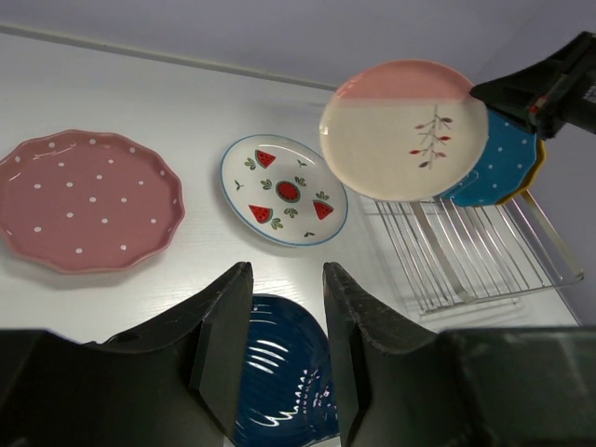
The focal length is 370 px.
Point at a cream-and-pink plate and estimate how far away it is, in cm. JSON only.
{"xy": [404, 128], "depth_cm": 46.7}
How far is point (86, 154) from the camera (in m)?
0.43
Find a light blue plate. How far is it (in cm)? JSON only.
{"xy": [506, 162], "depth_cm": 62.8}
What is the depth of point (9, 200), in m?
0.37
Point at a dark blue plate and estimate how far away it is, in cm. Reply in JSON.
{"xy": [286, 407], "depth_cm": 36.4}
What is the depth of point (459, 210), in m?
0.74
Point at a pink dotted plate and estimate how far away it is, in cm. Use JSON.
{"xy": [91, 200], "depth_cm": 40.9}
